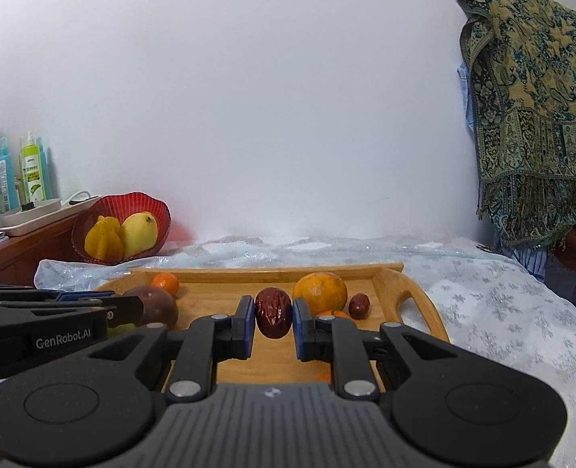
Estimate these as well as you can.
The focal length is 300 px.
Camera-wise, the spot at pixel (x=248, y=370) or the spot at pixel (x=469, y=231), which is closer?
spot at pixel (x=248, y=370)
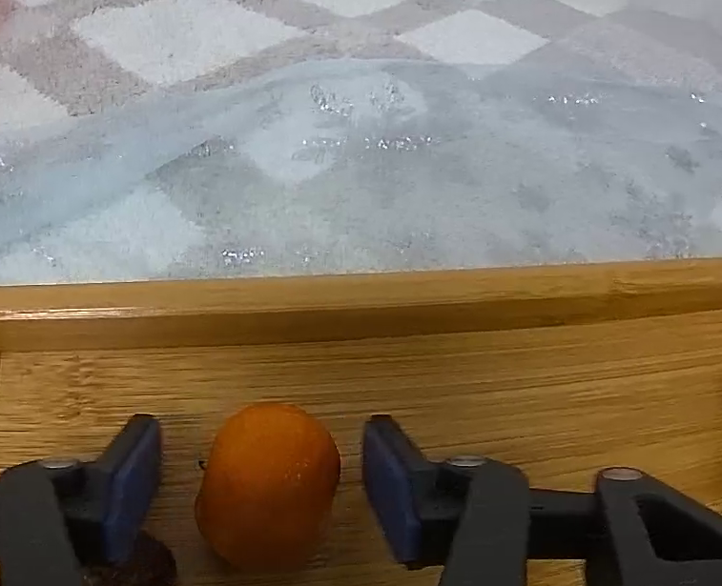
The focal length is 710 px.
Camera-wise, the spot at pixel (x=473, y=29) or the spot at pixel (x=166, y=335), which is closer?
spot at pixel (x=166, y=335)
